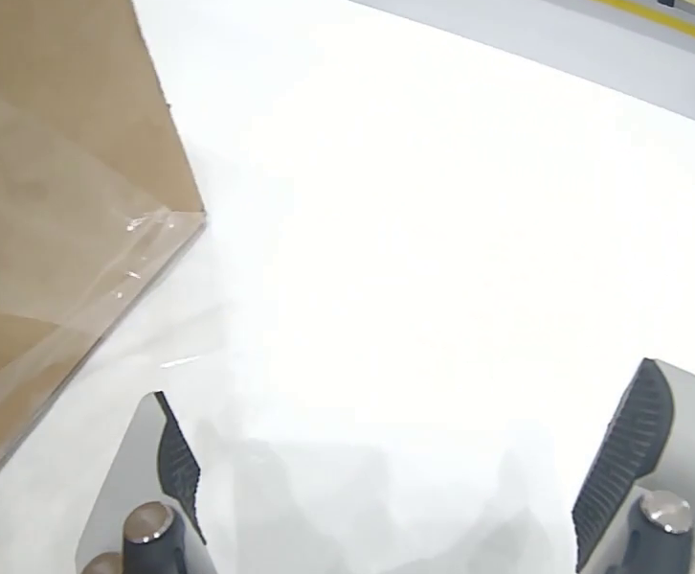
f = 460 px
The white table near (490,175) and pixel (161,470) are 195 millimetres apart.
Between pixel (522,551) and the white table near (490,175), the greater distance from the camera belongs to the white table near (490,175).
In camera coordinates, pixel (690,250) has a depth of 205 millimetres.
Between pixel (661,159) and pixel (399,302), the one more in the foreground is pixel (399,302).
